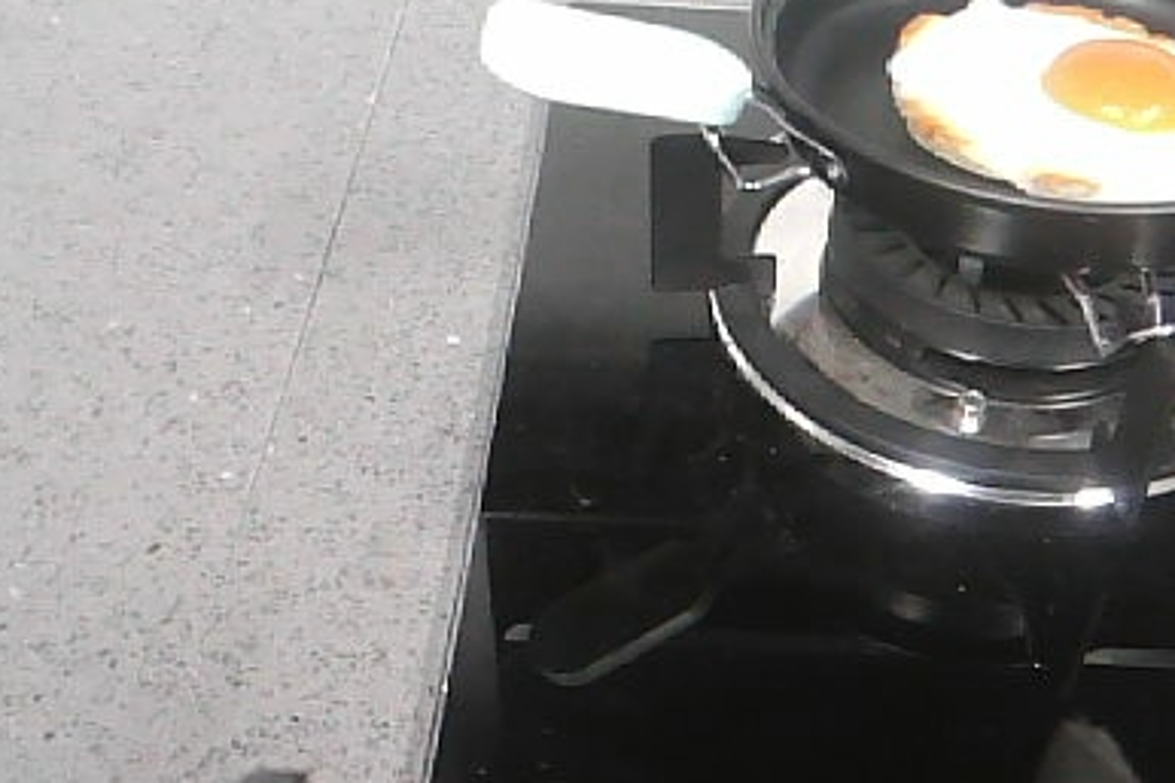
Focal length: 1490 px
To bring the fried egg to the pale blue handle, is the motion to the right or to the left in the image?
left
Is the pale blue handle narrow enough to be grasped by fingers that can open only to 0.9 centimetres? (yes/no)
no
